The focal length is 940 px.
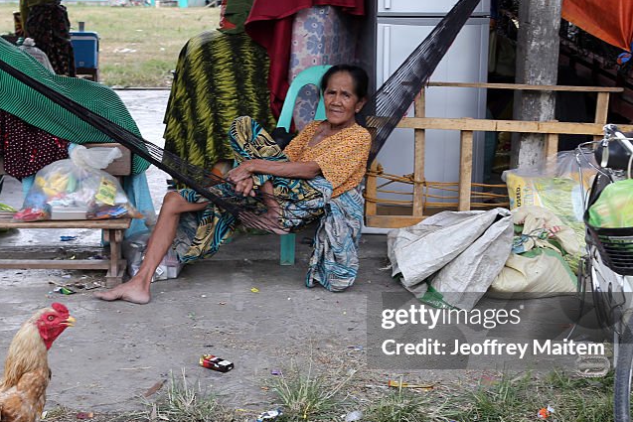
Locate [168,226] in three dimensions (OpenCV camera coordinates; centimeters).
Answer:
(-69, 7, 432)

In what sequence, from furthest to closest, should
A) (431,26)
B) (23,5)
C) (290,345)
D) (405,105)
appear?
(23,5) → (431,26) → (405,105) → (290,345)

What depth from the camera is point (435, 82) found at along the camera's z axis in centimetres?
513

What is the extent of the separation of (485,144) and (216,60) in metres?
1.76

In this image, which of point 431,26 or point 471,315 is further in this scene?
point 431,26

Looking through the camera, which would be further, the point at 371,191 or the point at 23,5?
the point at 23,5

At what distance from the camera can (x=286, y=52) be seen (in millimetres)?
5177

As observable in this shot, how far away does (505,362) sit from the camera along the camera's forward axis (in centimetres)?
361

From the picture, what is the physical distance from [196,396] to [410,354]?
3.08 ft

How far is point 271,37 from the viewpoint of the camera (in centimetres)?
526

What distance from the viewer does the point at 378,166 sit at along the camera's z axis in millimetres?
4999

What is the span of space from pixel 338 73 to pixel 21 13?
627 centimetres

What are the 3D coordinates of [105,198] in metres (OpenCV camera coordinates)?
(-0.98, -0.06, 4.31)

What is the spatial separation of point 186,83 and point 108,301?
1363 mm

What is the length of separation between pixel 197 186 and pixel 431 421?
4.91ft

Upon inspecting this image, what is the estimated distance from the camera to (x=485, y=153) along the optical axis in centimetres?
584

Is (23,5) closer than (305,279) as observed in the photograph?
No

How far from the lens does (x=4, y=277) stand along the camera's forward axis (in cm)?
451

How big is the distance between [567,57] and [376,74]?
212 centimetres

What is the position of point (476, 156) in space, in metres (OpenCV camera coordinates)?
(0.91, -0.31, 5.40)

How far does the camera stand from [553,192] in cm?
448

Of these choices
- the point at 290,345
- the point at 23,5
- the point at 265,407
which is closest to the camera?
the point at 265,407

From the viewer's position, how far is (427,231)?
4.47m
